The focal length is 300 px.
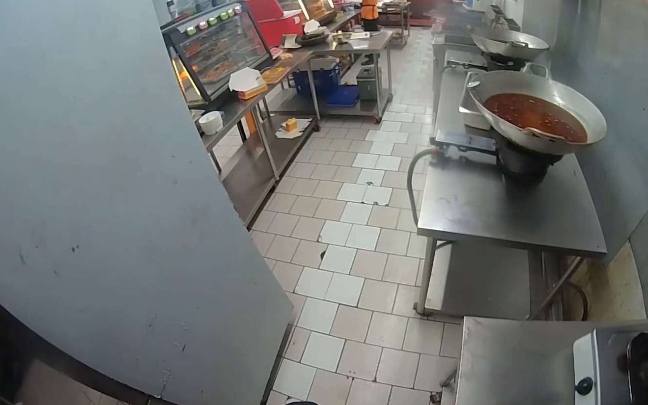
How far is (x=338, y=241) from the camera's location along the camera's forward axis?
186.9 cm

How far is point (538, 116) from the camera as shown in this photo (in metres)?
0.853

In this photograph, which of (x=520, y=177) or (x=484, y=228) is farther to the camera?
(x=520, y=177)

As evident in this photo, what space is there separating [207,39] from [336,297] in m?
1.818

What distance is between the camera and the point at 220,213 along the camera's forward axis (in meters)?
0.940

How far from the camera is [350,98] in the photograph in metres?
2.609

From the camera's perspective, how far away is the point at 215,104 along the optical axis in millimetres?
1617

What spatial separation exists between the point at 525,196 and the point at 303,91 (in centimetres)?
245.1

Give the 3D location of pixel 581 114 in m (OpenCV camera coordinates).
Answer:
(0.941, -0.345, 0.790)

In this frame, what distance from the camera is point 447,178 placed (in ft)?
3.344

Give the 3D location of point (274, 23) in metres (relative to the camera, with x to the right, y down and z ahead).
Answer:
(-0.489, -1.571, 2.321)

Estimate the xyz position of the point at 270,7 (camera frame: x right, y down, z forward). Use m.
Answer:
(-0.527, -1.673, 2.193)

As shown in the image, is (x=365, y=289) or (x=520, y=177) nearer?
(x=520, y=177)

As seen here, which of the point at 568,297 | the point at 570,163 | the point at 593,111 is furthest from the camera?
the point at 568,297

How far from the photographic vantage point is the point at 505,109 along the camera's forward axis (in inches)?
35.87

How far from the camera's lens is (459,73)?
1605mm

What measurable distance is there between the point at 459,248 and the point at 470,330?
874 mm

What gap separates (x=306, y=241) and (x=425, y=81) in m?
2.229

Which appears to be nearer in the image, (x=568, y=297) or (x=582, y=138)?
(x=582, y=138)

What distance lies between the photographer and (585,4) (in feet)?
2.878

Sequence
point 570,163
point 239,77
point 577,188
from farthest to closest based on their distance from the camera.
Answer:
point 239,77
point 570,163
point 577,188

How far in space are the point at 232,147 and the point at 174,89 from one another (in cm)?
187.6

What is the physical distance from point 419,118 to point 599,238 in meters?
2.111
